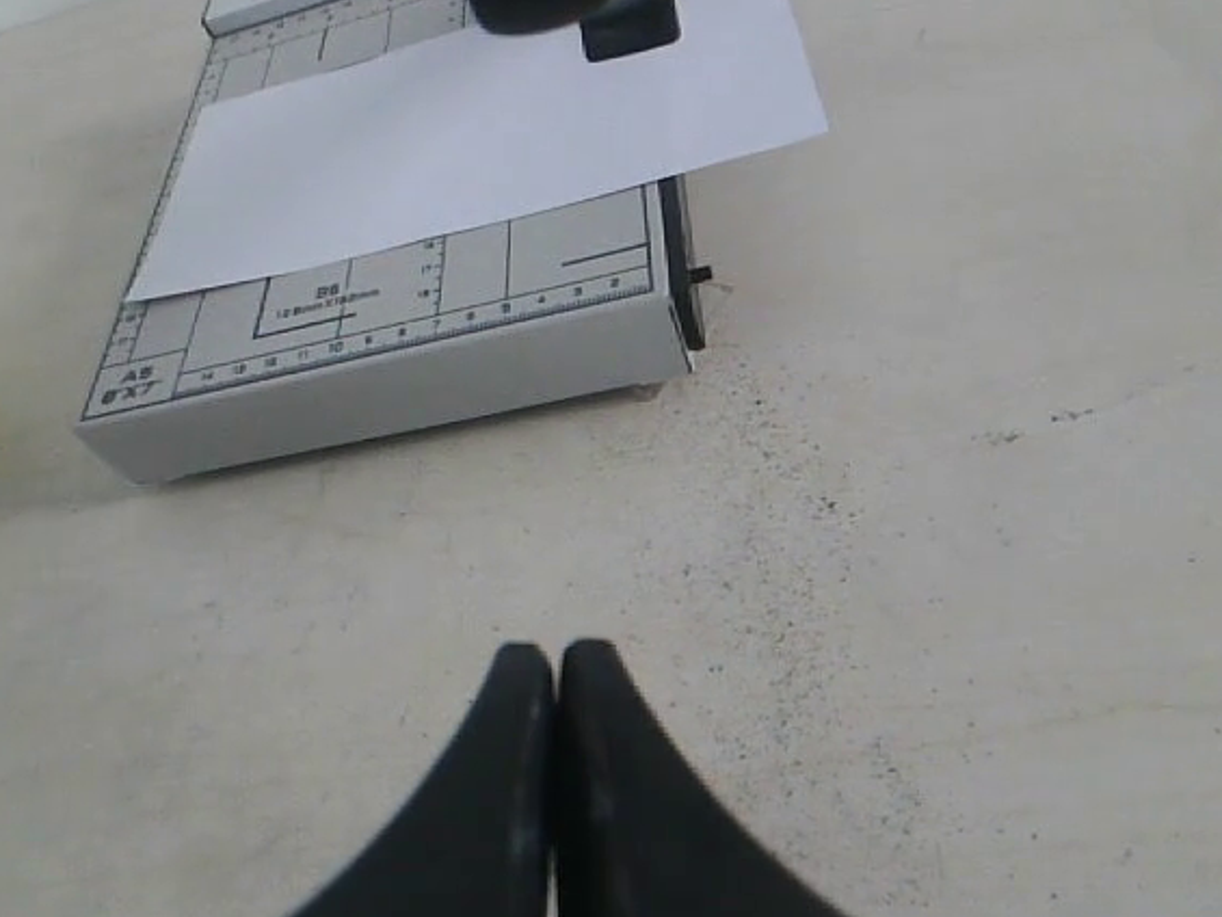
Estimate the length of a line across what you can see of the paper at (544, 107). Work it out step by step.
Actual span ~ 21.3 cm
Opposite edges: (167, 211), (799, 37)
Apparent span = sqrt((799 - 167)**2 + (211 - 37)**2) = 656 px
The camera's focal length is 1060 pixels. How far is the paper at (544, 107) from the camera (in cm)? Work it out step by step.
Distance = focal length * actual span / apparent span = 1060 * 21.3 / 656 = 34.4 cm
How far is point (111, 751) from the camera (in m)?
0.283
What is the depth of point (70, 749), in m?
0.288
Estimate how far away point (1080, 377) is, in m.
0.259
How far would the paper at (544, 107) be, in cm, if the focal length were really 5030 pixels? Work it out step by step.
Distance = focal length * actual span / apparent span = 5030 * 21.3 / 656 = 163.3 cm
